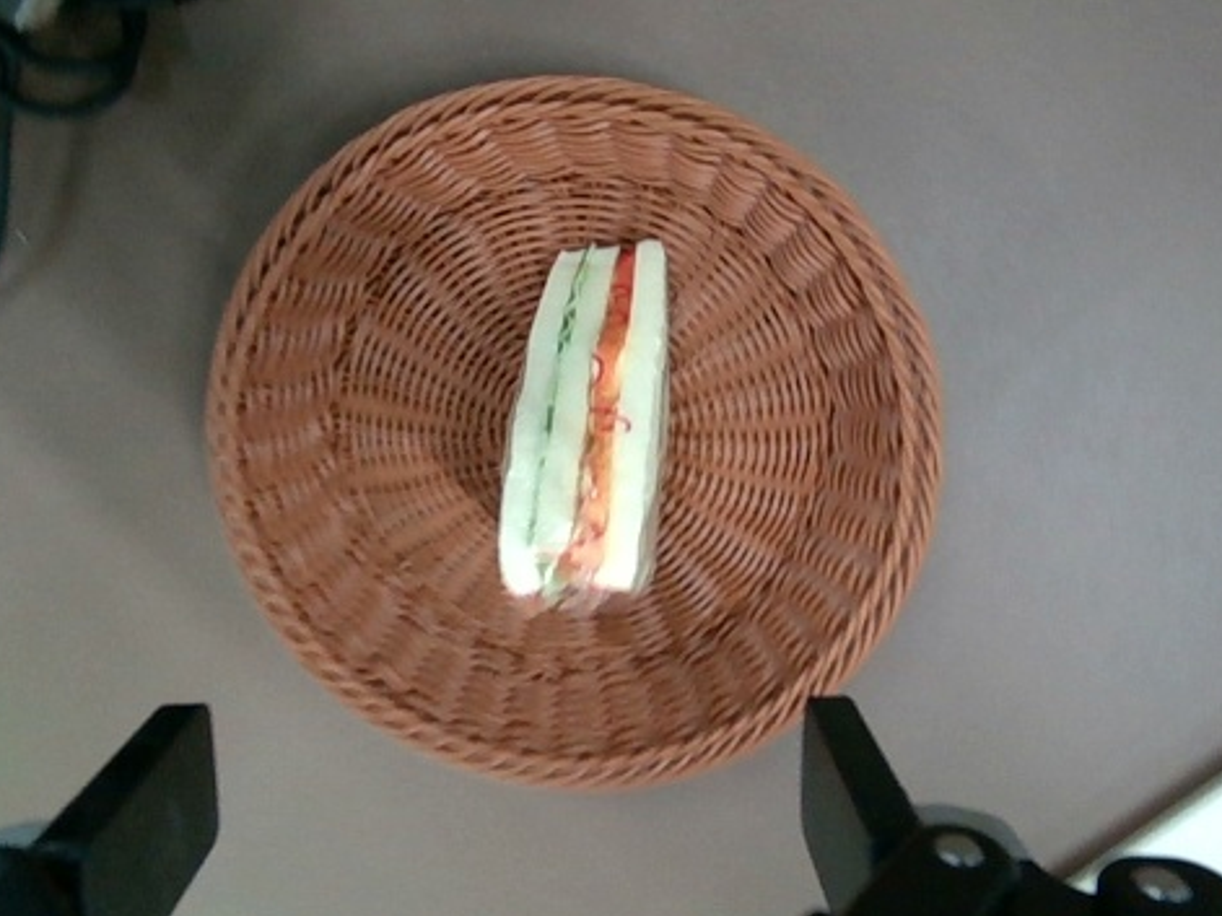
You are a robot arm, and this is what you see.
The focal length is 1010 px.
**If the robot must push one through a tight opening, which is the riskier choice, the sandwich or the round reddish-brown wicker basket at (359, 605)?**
The round reddish-brown wicker basket.

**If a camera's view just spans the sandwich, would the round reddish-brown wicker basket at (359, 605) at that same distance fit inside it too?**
No.

